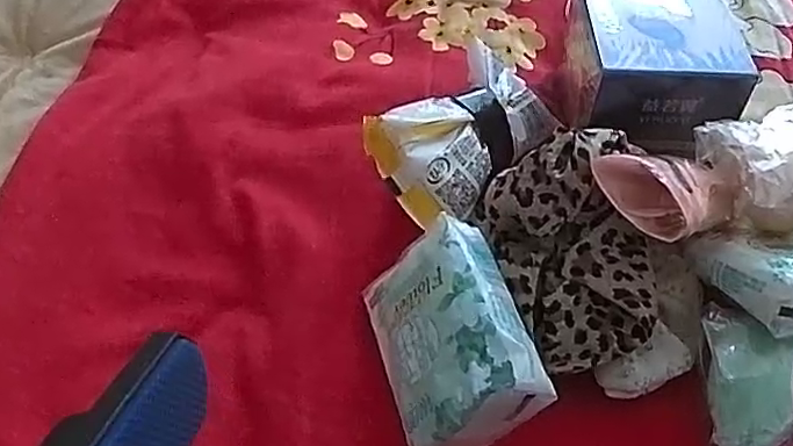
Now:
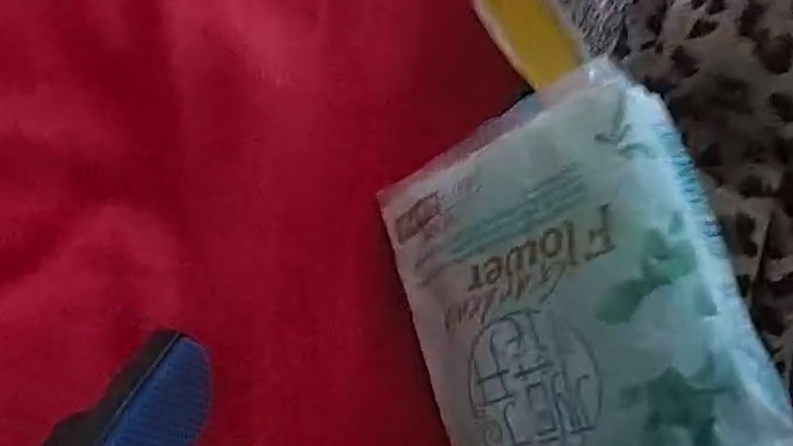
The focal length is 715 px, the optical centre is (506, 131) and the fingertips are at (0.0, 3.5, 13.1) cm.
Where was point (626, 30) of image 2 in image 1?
[471, 202]
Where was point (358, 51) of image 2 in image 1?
[352, 232]
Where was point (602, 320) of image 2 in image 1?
[439, 311]
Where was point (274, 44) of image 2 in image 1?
[311, 231]
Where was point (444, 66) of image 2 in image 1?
[392, 233]
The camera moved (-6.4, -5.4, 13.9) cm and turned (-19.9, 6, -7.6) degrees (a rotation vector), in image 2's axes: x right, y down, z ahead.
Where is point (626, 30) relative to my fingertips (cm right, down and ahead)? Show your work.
Match in image 1: (471, 202)
Lens distortion: small
Corrected for the turn = (471, 202) rotated by (19.9, -6, 7.6) degrees = (400, -61)
Disparity in x = 400 − 626 = -226 px
Pixels from centre = 400 − 506 = -106 px
Depth = (focal length × move right − pixels from centre × move ahead) ÷ disparity = (715 × (-6.4) − (-106) × 13.9) ÷ (-226) = (-4576 − (-1473.4)) ÷ (-226) = -3102.6 ÷ (-226) = 13.7 cm
Right of the camera = (x − centre x) × depth ÷ focal length = (626 − 506) × 13.7 ÷ 715 = 2.3 cm
Down from the camera = (y − centre y) × depth ÷ focal length = (30 − 131) × 13.7 ÷ 715 = -1.9 cm
From the fingertips = (right, down, depth) − fingertips = (2.3, -1.9, 13.7) − (0.0, 3.5, 13.1) = (2.3, -5.4, 0.6) cm
Between the fingers? no
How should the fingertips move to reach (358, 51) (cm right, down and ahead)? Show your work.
Match in image 1: (352, 232)
Lens distortion: small
Corrected for the turn = (352, 232) rotated by (19.9, -6, 7.6) degrees = (272, -47)
Disparity in y = -47 − 51 = -98 px
Pixels from centre = -47 − 131 = -178 px
Depth = (focal length × move down − pixels from centre × move ahead) ÷ disparity = (715 × (-5.4) − (-178) × 13.9) ÷ (-98) = (-3861 − (-2474.2)) ÷ (-98) = -1386.8 ÷ (-98) = 14.2 cm
Right of the camera = (x − centre x) × depth ÷ focal length = (358 − 506) × 14.2 ÷ 715 = -2.9 cm
Down from the camera = (y − centre y) × depth ÷ focal length = (51 − 131) × 14.2 ÷ 715 = -1.6 cm
From the fingertips = (right, down, depth) − fingertips = (-2.9, -1.6, 14.2) − (0.0, 3.5, 13.1) = (-2.9, -5.1, 1.1) cm
Between the fingers? no
